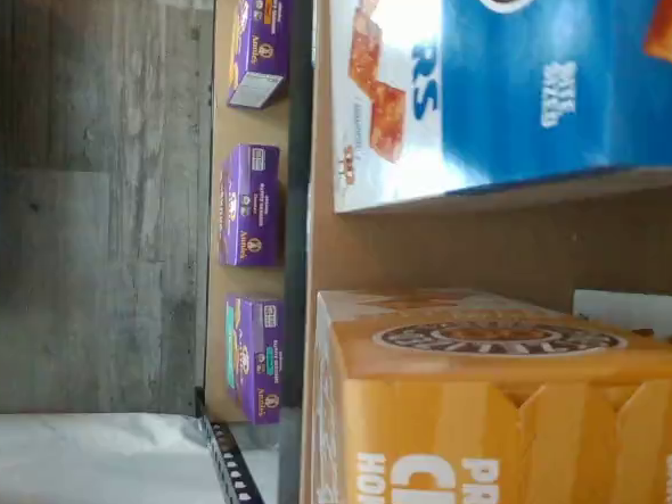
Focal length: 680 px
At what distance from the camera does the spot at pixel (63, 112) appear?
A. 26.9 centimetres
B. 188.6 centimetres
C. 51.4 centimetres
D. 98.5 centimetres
D
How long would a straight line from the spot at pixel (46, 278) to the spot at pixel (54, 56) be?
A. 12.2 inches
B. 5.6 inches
A
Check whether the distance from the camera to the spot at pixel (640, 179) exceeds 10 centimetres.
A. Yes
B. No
A
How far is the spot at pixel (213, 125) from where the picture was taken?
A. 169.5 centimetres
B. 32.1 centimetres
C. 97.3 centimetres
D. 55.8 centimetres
C
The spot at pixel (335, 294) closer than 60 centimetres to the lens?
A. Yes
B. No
A
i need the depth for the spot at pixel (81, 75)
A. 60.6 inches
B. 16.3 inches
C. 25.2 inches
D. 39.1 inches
D
